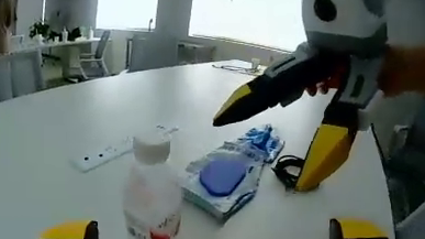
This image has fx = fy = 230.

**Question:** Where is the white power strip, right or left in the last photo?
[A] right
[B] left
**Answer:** B

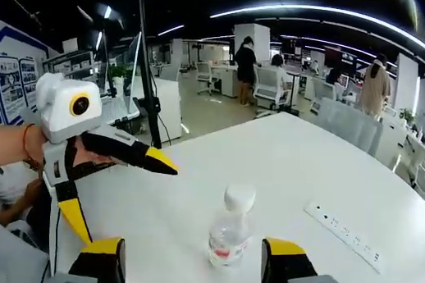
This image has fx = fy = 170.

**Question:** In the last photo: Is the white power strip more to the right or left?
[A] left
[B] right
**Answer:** B

